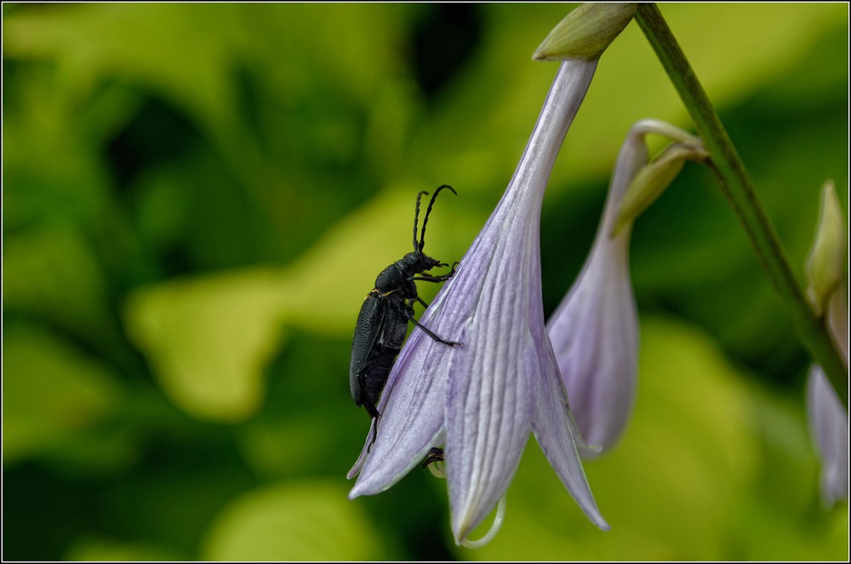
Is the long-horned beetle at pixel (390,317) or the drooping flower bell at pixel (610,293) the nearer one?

long-horned beetle

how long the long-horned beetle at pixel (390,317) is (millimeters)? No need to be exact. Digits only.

24

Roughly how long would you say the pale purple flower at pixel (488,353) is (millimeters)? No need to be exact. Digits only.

45

